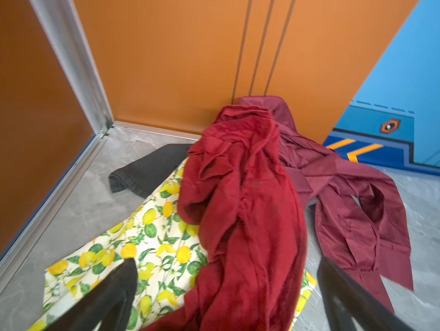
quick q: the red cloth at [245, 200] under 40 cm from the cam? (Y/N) Y
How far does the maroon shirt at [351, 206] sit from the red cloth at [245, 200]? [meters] 0.284 m
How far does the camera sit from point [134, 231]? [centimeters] 29.6 cm
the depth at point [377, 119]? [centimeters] 44.3 cm
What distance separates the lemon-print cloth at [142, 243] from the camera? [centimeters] 28.7 cm
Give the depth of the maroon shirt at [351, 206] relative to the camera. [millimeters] 382 mm
